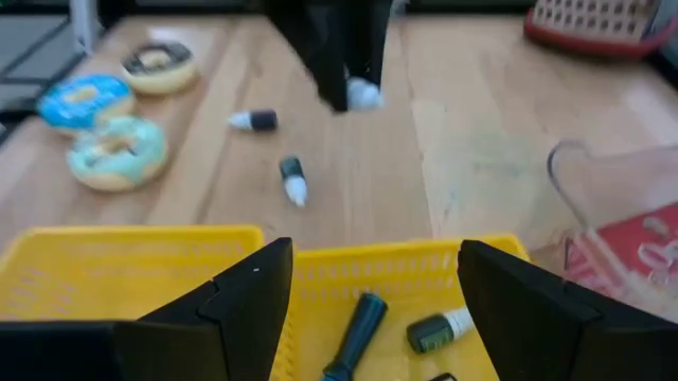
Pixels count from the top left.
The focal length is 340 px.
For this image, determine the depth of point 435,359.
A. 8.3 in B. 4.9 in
A

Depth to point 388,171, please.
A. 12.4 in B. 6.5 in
A

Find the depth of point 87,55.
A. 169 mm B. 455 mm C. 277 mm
B

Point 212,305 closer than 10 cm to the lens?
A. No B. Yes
B

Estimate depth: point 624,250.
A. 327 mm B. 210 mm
B

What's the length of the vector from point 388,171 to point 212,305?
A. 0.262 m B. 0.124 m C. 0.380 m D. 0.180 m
A

